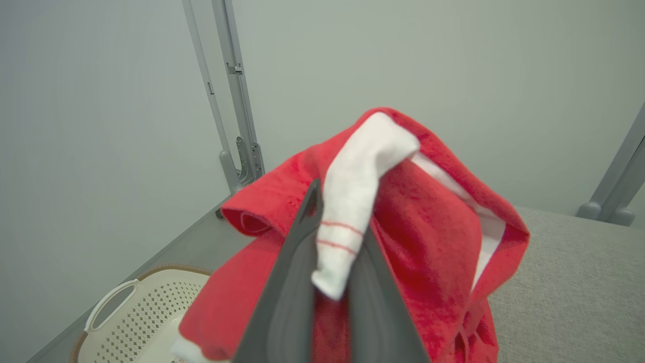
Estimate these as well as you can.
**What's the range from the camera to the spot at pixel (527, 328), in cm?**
20.1

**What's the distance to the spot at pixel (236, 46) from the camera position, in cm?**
74.1

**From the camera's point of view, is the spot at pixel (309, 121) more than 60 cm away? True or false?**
True.

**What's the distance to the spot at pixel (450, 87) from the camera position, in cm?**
55.7

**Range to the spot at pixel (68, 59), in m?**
0.424

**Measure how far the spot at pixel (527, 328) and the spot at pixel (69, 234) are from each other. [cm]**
74.0

